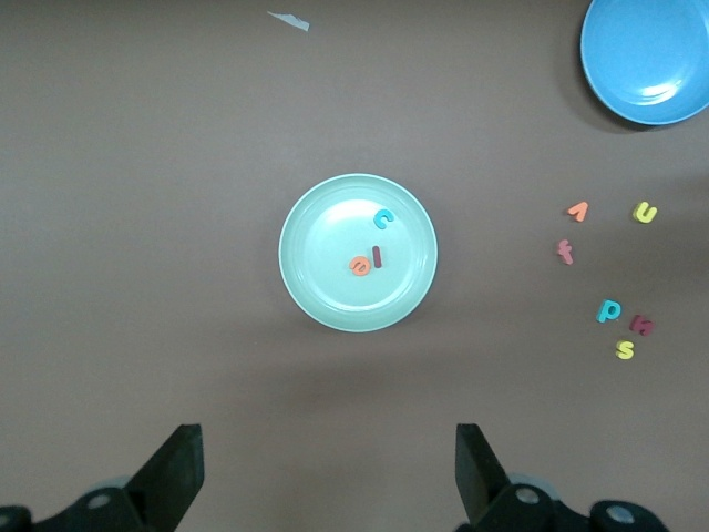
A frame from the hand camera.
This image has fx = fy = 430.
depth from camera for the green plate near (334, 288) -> about 55.4 centimeters
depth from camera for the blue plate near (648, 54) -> about 53.8 centimeters
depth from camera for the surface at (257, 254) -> about 55.5 centimeters
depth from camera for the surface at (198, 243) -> about 55.2 centimeters
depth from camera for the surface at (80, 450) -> about 57.6 centimeters
